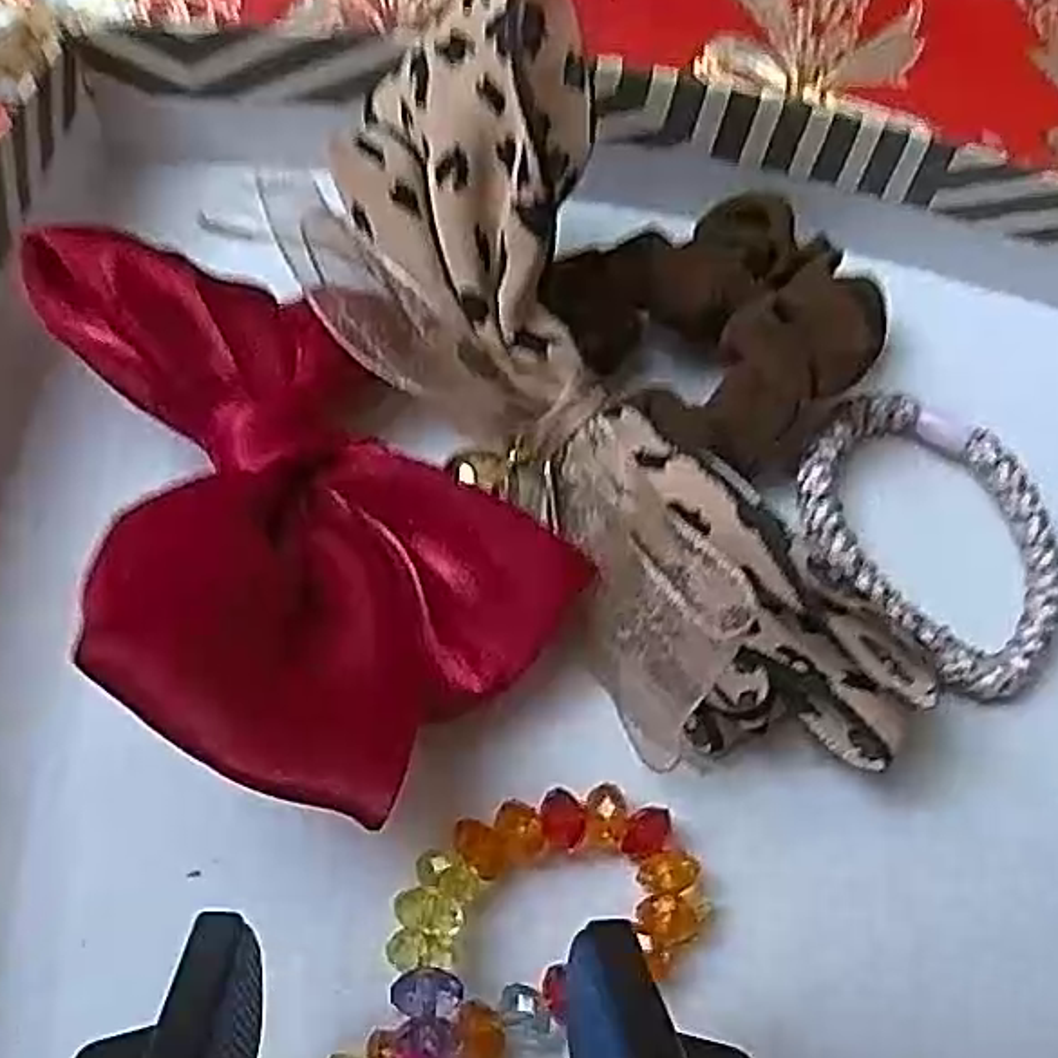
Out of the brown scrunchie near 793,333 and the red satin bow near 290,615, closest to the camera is the red satin bow.
